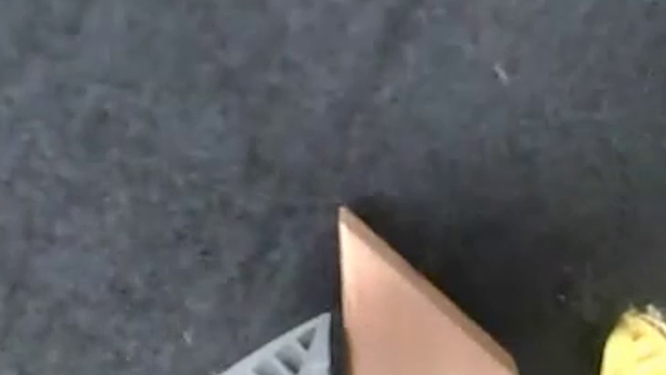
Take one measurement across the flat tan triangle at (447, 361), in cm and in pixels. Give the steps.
Physical span ≈ 2.3 cm
Edges: (345, 365), (512, 359)
Apparent span = √((512 - 345)² + (365 - 359)²) = 167 px
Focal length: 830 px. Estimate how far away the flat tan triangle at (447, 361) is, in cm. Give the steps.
Distance from the camera = focal length · physical span / apparent span = 830 · 2.3 / 167 = 11.4 cm
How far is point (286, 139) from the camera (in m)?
0.11
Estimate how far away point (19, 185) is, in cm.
11.2
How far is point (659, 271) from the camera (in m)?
0.12
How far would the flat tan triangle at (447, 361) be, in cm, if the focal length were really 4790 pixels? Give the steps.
Distance from the camera = focal length · physical span / apparent span = 4790 · 2.3 / 167 = 66.0 cm
